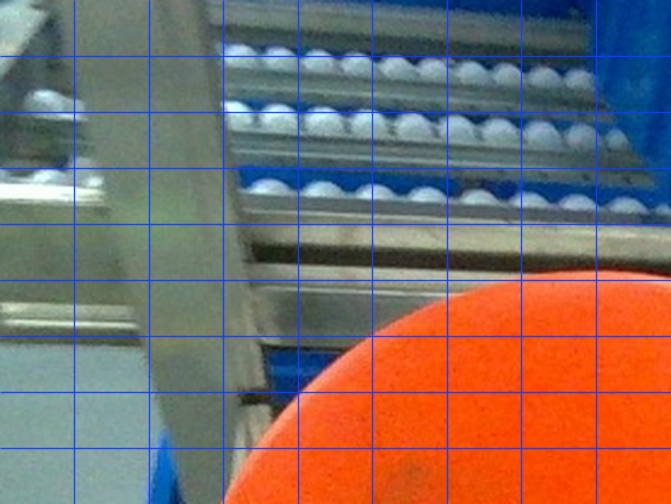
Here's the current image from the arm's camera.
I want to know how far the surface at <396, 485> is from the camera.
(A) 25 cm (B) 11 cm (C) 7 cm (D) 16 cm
(C)
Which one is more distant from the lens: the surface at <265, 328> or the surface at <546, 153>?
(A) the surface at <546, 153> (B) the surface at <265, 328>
(A)
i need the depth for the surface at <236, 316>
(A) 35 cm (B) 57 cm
(B)
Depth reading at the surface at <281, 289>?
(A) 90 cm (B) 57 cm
(B)
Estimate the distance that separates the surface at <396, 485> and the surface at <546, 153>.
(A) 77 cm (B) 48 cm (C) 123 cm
(A)
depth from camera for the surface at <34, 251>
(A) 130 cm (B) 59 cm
(B)
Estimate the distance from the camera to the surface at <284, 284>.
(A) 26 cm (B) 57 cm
(B)
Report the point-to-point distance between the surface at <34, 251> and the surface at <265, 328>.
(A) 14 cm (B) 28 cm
(A)
